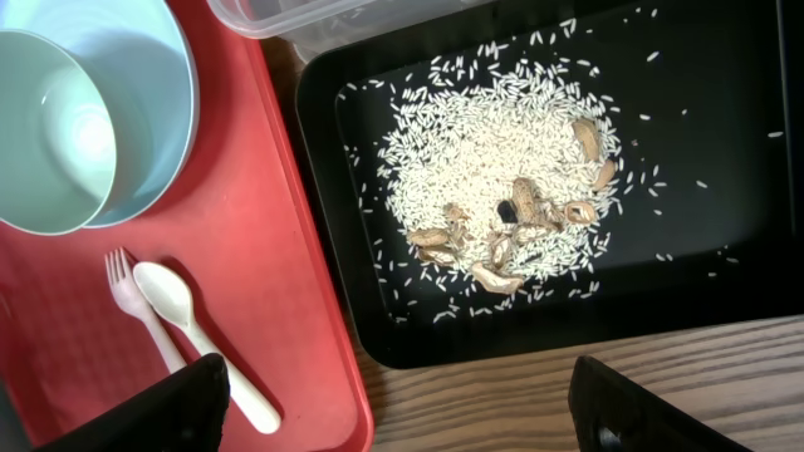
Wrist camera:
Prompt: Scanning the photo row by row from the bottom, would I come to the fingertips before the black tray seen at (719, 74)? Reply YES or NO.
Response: YES

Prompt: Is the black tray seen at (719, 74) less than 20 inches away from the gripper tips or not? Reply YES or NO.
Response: YES

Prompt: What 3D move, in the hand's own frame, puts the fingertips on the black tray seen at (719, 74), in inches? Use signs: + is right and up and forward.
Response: 6.9, 2.1, 6.5

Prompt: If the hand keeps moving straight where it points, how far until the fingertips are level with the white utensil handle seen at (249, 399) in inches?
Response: 5.8

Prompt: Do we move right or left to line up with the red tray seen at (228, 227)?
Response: left

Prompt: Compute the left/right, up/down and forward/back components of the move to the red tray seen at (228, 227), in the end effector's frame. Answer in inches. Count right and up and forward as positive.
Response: -4.8, -1.9, 7.3

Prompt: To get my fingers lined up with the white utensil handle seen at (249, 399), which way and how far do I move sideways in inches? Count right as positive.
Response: -4.4

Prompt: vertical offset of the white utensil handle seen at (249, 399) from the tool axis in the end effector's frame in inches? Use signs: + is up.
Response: -6.8

